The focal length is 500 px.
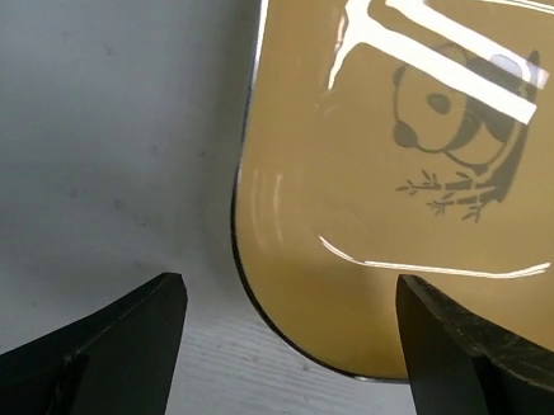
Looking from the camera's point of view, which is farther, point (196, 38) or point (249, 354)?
point (249, 354)

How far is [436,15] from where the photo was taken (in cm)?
15.1

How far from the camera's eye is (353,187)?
0.159 m

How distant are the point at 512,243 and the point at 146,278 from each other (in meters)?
0.124

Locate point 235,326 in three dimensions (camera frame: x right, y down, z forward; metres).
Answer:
(-0.014, 0.040, 0.166)

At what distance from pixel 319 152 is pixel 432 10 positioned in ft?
0.180

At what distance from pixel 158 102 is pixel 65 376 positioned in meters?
0.091

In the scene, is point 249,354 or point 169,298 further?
point 249,354

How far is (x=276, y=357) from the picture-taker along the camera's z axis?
0.557 ft

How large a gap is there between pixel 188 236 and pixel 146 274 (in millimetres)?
18

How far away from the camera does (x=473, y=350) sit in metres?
0.083

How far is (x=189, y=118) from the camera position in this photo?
15.1 cm

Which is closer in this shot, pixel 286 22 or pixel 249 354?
pixel 286 22

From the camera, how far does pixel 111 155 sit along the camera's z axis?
151 mm

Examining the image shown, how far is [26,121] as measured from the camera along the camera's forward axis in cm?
14.7

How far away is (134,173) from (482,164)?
0.366 ft

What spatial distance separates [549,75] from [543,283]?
0.072m

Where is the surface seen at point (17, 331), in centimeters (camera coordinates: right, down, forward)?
(-8.2, 3.9, 15.9)

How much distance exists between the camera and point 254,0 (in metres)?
0.146

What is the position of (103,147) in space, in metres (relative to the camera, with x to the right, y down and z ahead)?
(-0.051, -0.017, 0.150)

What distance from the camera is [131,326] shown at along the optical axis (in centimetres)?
10.5
